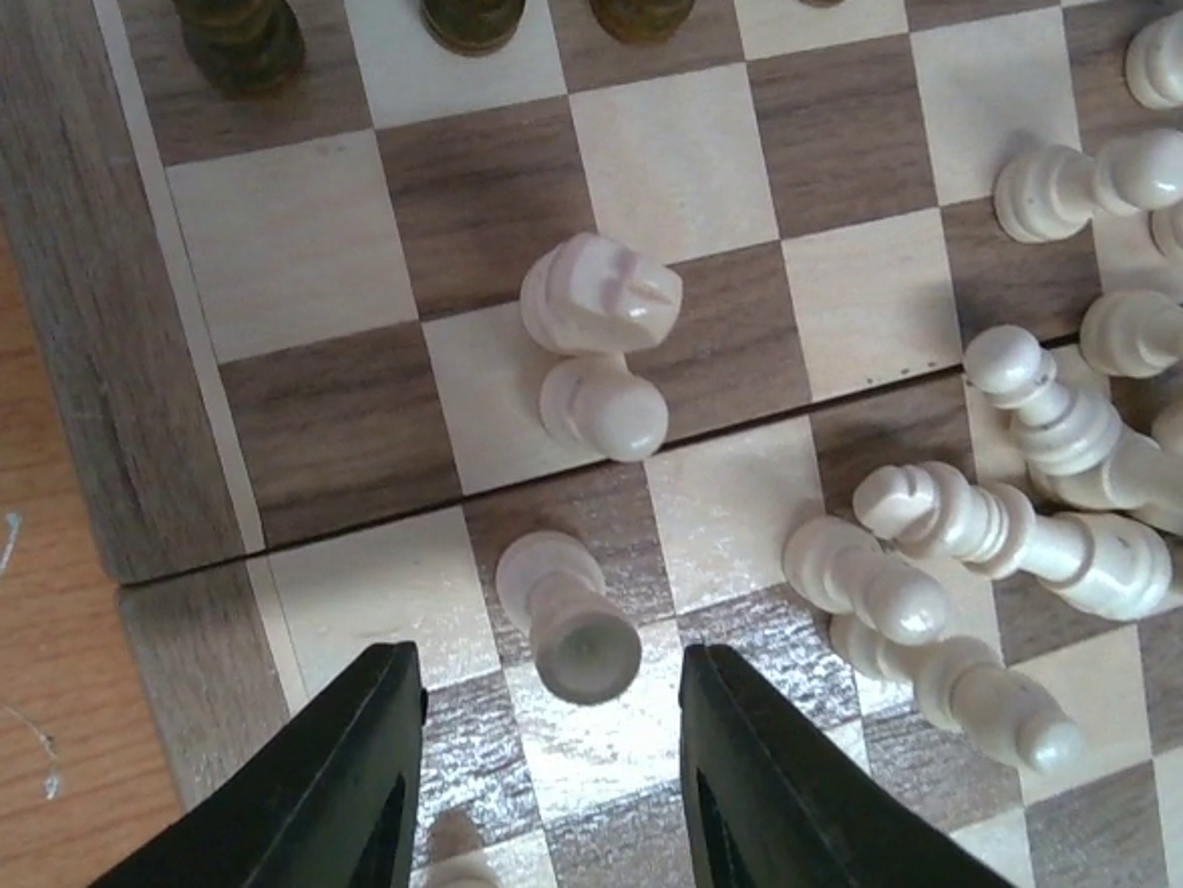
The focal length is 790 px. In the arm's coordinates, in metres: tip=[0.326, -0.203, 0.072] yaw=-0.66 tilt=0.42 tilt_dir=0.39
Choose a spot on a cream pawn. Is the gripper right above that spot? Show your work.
Cream pawn: pixel (566, 617)
Going straight down, the gripper lands at: (549, 683)
Gap right in the picture ≈ 0.002 m
Gap up in the picture ≈ 0.008 m
Picture right, in the arm's axes = (cos(yaw), sin(yaw)) = (cos(-0.66), sin(-0.66)) = (0.790, -0.613)
Picture up, in the arm's axes = (-sin(yaw), cos(yaw)) = (0.613, 0.790)
Move = gap right × picture right + gap up × picture up = 0.002 × (0.790, -0.613) + 0.008 × (0.613, 0.790) = (0.006, 0.005) m
Target = tip + move = (0.326, -0.203) + (0.006, 0.005) = (0.332, -0.198) m
Distance to move = √(0.006² + 0.005²) = 0.008 m
Lined up (within 0.02 m)? 0.008 < 0.02, so yes
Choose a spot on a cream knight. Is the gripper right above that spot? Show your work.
Cream knight: pixel (598, 294)
Going straight down, the gripper lands at: (549, 683)
Gap right in the picture ≈ 0.005 m
Gap up in the picture ≈ 0.048 m
Picture right, in the arm's axes = (cos(yaw), sin(yaw)) = (cos(-0.66), sin(-0.66)) = (0.790, -0.613)
Picture up, in the arm's axes = (-sin(yaw), cos(yaw)) = (0.613, 0.790)
Move = gap right × picture right + gap up × picture up = 0.005 × (0.790, -0.613) + 0.048 × (0.613, 0.790) = (0.033, 0.035) m
Target = tip + move = (0.326, -0.203) + (0.033, 0.035) = (0.359, -0.168) m
Distance to move = √(0.033² + 0.035²) = 0.048 m
Lined up (within 0.02 m)? 0.048 ≥ 0.02, so no
